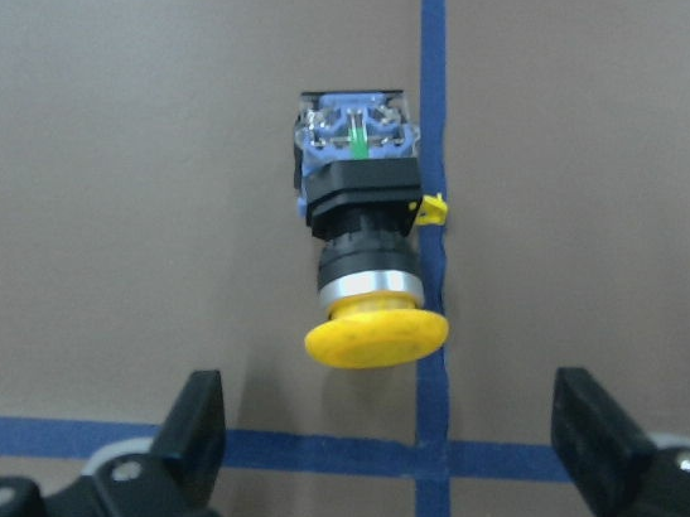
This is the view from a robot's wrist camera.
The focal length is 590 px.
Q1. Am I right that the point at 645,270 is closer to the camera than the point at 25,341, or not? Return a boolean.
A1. false

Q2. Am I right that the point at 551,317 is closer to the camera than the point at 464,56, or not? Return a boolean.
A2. true

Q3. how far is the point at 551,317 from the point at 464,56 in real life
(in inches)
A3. 4.2 inches

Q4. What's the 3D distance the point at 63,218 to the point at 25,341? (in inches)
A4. 1.6 inches

